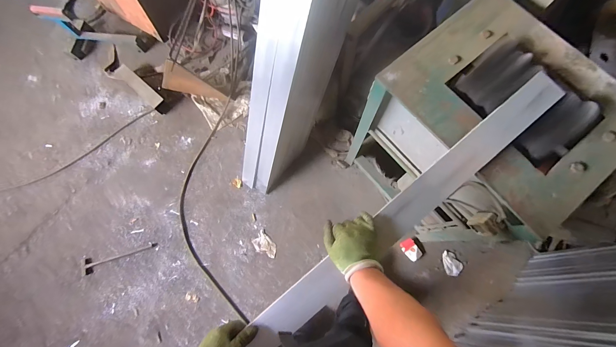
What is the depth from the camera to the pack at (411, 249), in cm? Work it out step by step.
Edges: (403, 240), (420, 258)
True size across the view ≈ 12.6 cm
Apparent size = √((420 − 403)² + (258 − 240)²) = 25 px
Focal length ≈ 270 px
Depth = focal length × true size ÷ apparent size = 270 × 12.6 ÷ 25 = 136.1 cm
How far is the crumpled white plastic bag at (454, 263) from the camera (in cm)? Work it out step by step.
Edges: (452, 251), (452, 276)
True size across the view ≈ 12.7 cm
Apparent size = 276 − 251 = 25 px
Depth = focal length × true size ÷ apparent size = 270 × 12.7 ÷ 25 = 137.2 cm
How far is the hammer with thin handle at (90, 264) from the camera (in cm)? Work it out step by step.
Edges: (81, 273), (157, 242)
True size across the view ≈ 42.7 cm
Apparent size = √((157 − 81)² + (273 − 242)²) = 82 px
Depth = focal length × true size ÷ apparent size = 270 × 42.7 ÷ 82 = 140.6 cm
